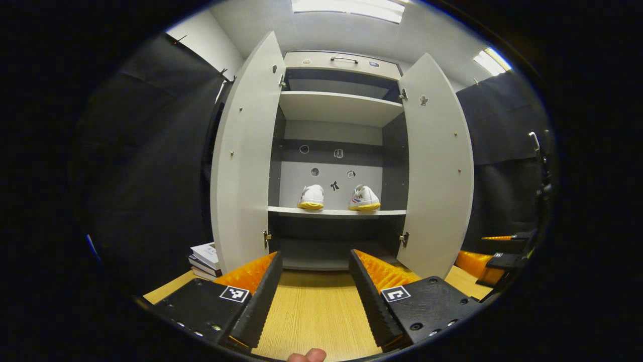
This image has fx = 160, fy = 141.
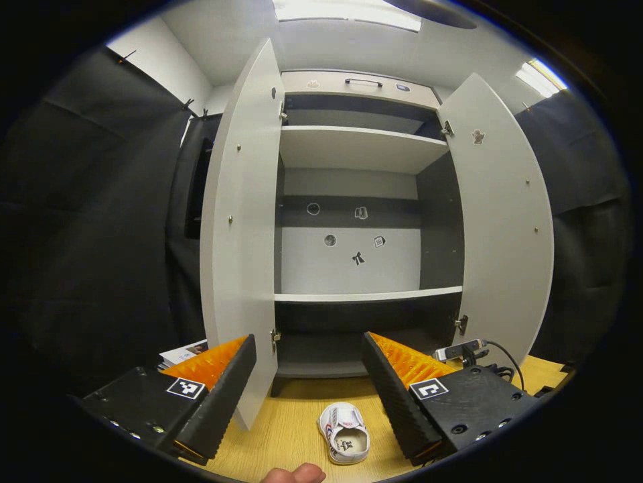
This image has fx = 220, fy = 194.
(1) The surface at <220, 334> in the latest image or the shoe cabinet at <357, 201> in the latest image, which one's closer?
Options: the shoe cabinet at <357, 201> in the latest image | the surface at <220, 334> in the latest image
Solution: the surface at <220, 334> in the latest image
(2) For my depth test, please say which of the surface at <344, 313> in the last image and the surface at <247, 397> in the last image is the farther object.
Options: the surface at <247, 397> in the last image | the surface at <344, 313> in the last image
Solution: the surface at <344, 313> in the last image
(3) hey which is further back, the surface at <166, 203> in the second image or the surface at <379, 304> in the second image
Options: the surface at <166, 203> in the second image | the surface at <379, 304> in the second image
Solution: the surface at <166, 203> in the second image
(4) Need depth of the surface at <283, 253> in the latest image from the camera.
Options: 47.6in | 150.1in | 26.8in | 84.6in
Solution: 26.8in
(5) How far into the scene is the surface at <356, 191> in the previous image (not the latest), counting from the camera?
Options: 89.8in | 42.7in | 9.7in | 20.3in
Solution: 20.3in
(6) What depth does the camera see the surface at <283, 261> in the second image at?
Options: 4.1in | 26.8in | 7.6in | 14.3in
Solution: 26.8in
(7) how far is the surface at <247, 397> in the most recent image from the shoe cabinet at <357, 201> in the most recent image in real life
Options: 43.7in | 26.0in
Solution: 26.0in
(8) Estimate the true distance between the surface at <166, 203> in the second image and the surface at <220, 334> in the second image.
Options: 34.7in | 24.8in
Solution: 34.7in
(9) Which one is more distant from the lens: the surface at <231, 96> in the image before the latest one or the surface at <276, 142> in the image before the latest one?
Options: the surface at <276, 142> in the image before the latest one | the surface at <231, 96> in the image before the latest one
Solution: the surface at <276, 142> in the image before the latest one
